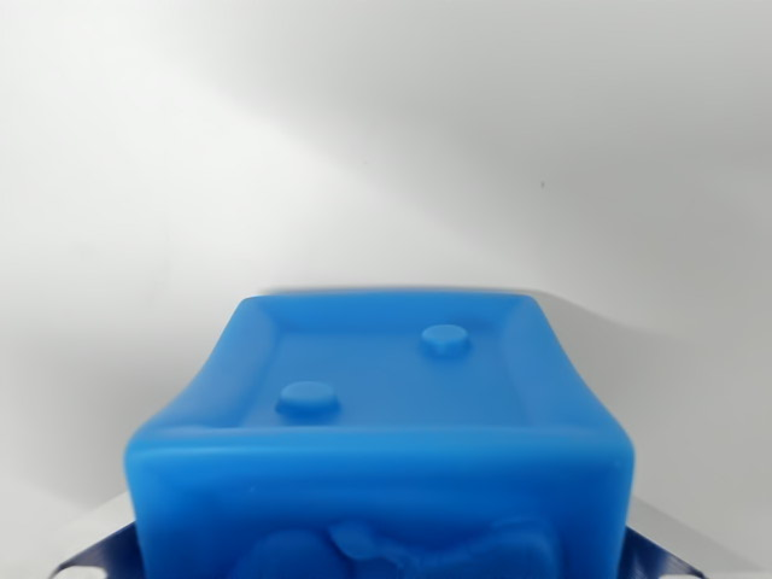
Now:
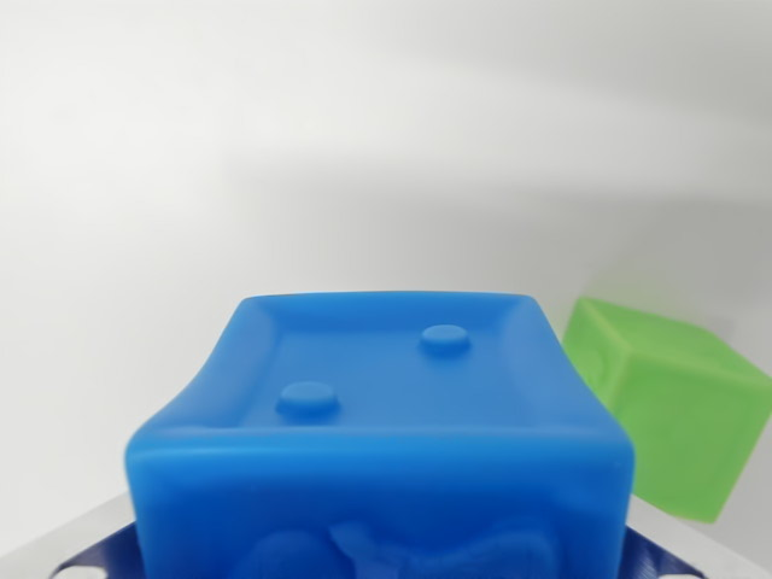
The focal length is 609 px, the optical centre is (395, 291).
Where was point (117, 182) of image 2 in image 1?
out of view
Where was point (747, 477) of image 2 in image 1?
out of view
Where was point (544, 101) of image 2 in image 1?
out of view
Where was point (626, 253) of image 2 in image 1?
out of view
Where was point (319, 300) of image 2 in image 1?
moved
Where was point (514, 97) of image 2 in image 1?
out of view
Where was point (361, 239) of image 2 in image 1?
out of view
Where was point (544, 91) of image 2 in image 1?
out of view
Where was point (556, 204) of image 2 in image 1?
out of view
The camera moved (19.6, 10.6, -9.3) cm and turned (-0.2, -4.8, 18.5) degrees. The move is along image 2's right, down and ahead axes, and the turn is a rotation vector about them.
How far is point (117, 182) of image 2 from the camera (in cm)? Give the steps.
Match in image 1: out of view, so can't triangulate
Depth ≈ 22.9 cm
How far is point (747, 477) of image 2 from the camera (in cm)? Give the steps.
Match in image 1: out of view, so can't triangulate
Depth ≈ 26.3 cm
